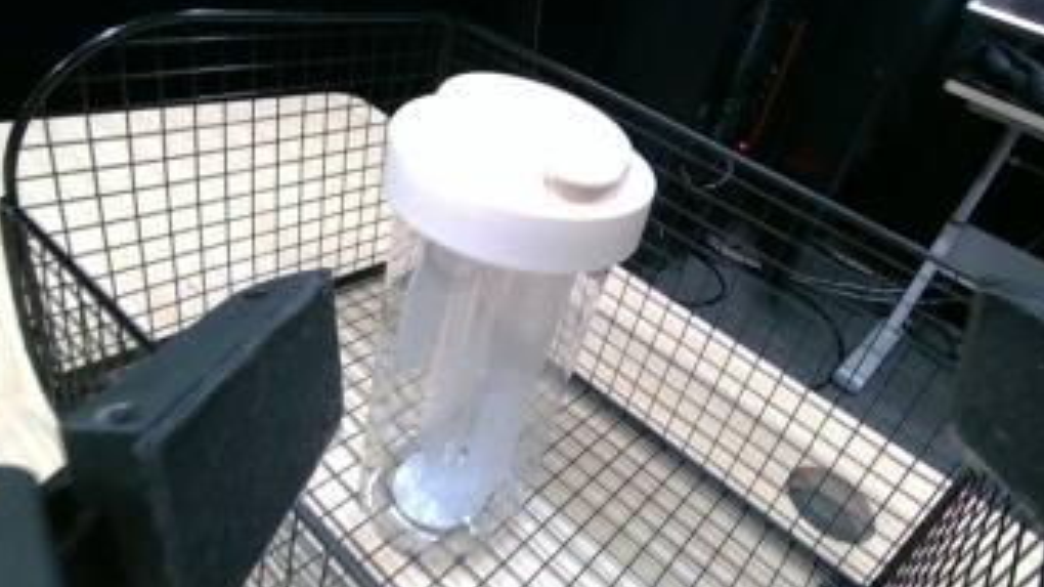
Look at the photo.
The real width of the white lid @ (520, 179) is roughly 8.0 centimeters.
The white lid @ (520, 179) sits 18.3 centimeters from the camera.
